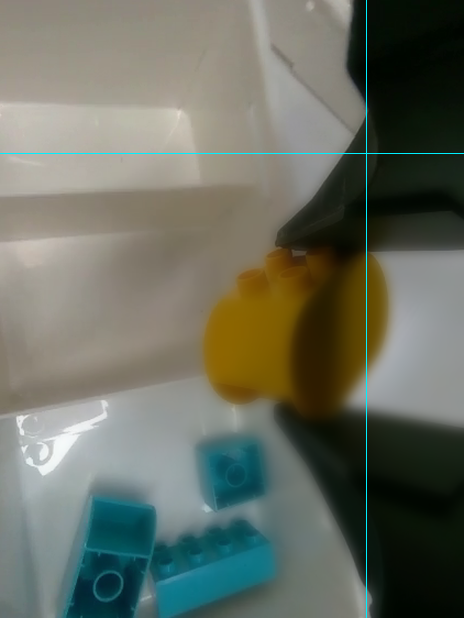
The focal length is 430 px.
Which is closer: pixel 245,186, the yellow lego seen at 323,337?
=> The yellow lego seen at 323,337.
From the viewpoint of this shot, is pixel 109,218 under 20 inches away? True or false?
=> True.
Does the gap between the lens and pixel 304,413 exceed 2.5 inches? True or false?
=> True.
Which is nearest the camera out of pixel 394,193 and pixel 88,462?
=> Pixel 394,193.
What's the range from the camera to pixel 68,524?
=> 8.7 inches.
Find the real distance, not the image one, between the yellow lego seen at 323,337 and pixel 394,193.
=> 2.4 inches.
